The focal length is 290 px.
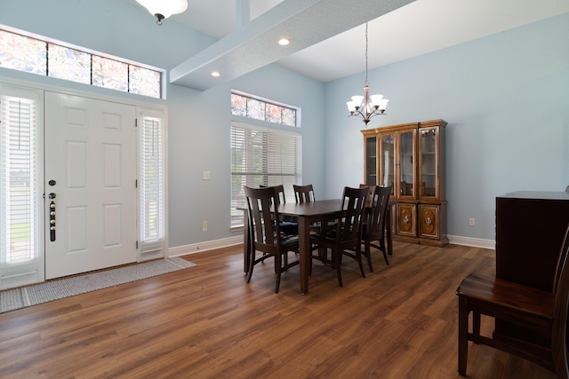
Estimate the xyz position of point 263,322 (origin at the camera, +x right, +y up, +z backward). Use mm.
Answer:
(-155, -990, -2125)

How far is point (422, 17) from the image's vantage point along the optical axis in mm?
3717

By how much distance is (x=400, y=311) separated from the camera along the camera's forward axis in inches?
90.7

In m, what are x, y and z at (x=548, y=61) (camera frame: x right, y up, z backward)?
(3.54, 1.72, -3.84)

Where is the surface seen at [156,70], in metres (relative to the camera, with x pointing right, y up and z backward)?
(-1.72, 1.59, -3.83)

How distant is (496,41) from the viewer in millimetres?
4215

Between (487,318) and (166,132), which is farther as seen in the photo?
(166,132)

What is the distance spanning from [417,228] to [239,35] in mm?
3797

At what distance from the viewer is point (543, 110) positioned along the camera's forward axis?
3863mm

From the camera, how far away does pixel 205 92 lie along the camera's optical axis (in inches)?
168

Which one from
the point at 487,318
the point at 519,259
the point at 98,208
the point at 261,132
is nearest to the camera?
the point at 519,259

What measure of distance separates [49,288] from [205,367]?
7.06 ft

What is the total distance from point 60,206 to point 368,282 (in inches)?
132

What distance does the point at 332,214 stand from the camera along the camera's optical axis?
280cm

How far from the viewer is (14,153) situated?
279 centimetres

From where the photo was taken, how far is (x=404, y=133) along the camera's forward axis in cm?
477

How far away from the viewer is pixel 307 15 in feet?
7.70

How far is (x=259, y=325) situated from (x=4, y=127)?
9.90 ft

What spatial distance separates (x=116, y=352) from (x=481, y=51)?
5696 millimetres

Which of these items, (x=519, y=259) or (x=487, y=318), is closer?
(x=519, y=259)

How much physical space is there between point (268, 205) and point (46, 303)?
2.07m

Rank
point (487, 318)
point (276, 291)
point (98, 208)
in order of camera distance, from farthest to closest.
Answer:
point (98, 208) → point (276, 291) → point (487, 318)

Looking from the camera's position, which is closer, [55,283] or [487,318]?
[487,318]
